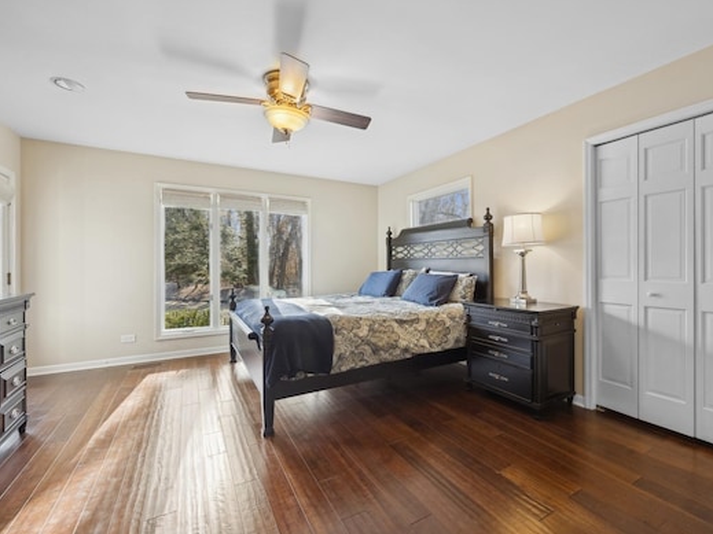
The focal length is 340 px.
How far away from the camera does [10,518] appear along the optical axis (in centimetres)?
176

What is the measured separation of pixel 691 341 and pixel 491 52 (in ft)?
7.77

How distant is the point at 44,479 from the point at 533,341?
3219 millimetres

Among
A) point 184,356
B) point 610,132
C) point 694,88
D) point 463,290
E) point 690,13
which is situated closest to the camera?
point 690,13

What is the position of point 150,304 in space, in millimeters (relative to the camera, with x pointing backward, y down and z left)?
(-4524, 466, 2552)

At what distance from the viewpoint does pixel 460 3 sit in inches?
69.7

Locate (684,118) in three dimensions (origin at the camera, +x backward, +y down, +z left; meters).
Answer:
(-2.12, -1.01, -2.24)

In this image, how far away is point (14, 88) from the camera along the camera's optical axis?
9.50 feet

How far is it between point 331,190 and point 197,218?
2002 mm

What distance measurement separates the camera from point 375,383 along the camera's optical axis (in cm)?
349

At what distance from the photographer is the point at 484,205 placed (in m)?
3.77

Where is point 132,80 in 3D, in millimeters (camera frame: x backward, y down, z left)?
(-2679, -1386, 1636)

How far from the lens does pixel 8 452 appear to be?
93.8 inches

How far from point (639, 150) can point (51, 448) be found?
4.60 meters

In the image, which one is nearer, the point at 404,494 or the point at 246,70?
the point at 404,494

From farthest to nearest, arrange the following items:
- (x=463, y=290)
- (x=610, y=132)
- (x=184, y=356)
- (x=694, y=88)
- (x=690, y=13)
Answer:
(x=184, y=356) → (x=463, y=290) → (x=610, y=132) → (x=694, y=88) → (x=690, y=13)

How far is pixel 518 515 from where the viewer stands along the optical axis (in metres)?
1.57

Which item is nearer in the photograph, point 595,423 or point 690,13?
point 690,13

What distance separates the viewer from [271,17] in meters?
1.95

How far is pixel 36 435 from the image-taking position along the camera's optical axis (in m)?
2.60

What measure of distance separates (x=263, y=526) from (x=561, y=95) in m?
3.53

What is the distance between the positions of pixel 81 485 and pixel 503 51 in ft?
11.7

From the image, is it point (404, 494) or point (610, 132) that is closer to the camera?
point (404, 494)
